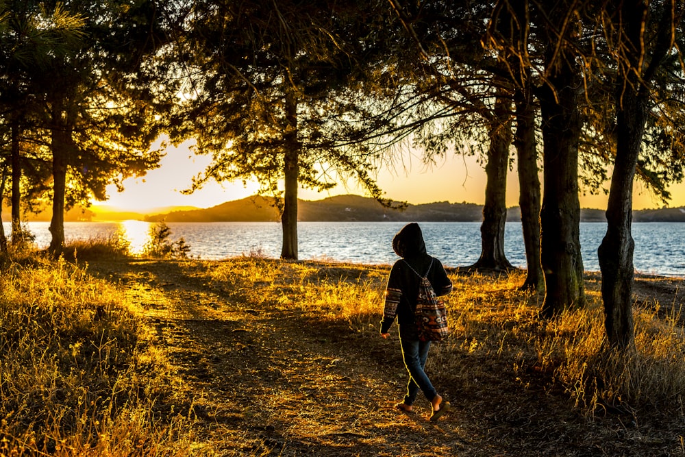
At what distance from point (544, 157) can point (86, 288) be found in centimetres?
844

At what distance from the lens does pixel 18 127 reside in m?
17.5

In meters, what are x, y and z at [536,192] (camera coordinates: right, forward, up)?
(4.58, 11.10, 0.86)

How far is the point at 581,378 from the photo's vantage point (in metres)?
5.07

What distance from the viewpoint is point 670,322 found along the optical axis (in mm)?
8445

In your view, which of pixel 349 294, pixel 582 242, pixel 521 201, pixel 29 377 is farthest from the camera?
pixel 582 242

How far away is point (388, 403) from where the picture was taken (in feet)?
16.8

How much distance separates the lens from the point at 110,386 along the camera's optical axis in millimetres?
4648

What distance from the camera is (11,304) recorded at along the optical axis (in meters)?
6.71

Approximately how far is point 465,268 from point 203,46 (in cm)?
1275

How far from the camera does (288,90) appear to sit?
7738 millimetres

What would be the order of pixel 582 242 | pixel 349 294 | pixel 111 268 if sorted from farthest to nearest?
pixel 582 242 > pixel 111 268 > pixel 349 294

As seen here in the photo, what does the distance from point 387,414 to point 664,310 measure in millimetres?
9464

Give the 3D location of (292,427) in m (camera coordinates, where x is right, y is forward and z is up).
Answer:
(-0.47, 4.41, -1.87)

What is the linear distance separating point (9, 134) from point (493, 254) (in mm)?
18529

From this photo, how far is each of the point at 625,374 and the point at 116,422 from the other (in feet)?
16.0

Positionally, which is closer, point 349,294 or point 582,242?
point 349,294

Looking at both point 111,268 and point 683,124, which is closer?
point 683,124

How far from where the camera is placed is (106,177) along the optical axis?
20.8 metres

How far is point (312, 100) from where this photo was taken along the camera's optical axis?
7.95 metres

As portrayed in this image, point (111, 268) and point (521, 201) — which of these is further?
point (111, 268)

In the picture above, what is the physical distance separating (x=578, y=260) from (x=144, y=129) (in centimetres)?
941

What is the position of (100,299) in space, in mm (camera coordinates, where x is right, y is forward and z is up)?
(-4095, 7953, -1193)
